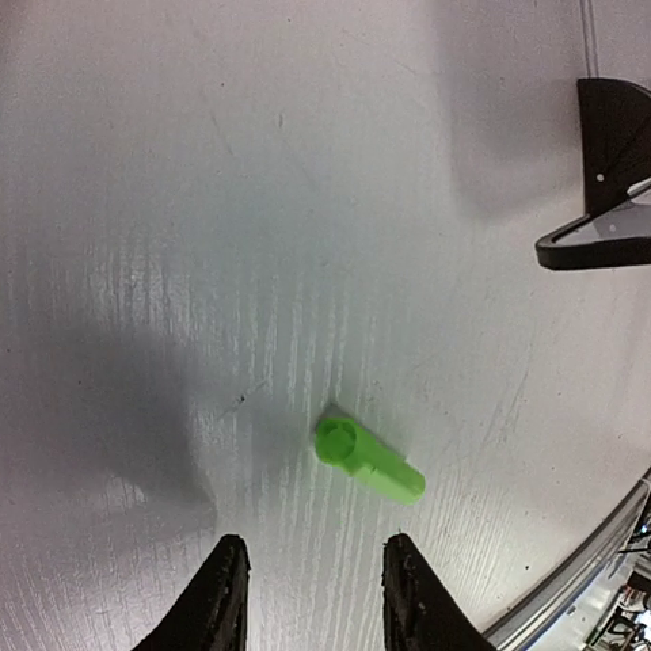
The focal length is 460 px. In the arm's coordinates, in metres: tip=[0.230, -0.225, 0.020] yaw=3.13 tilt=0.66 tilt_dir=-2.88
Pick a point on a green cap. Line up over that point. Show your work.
Green cap: at (346, 446)
Going straight down, the gripper lands at: (269, 500)
Error right in the image ≈ 0.018 m
Error up in the image ≈ 0.014 m
Image right, in the arm's axes = (cos(yaw), sin(yaw)) = (cos(3.13), sin(3.13)) = (-1.000, 0.012)
Image up, in the arm's axes = (-sin(yaw), cos(yaw)) = (-0.012, -1.000)
Move = error right * image right + error up * image up = 0.018 * (-1.000, 0.012) + 0.014 * (-0.012, -1.000) = (-0.018, -0.014) m
Goal = tip + move = (0.230, -0.225) + (-0.018, -0.014) = (0.212, -0.239) m
Distance to move = sqrt((-0.018)^2 + (-0.014)^2) = 0.023 m
Lined up already (within 0.02 m)? 0.023 >= 0.02, so no
